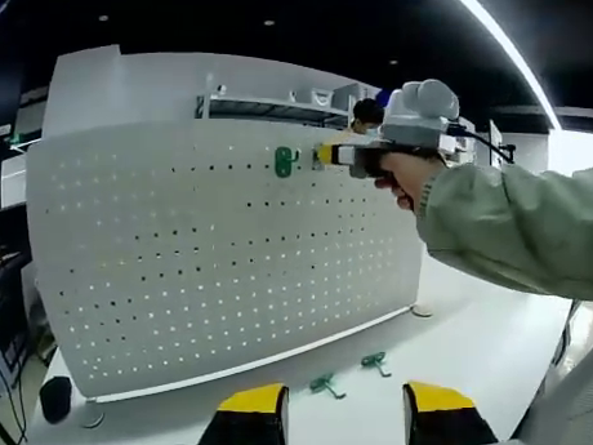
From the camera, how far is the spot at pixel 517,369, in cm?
29 cm.

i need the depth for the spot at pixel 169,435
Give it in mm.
238 mm.

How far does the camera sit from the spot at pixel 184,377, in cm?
34 cm.

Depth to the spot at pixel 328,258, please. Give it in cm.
44 cm.

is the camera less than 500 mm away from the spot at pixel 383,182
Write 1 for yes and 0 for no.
1

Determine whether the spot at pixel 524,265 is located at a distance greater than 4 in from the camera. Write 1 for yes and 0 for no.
1

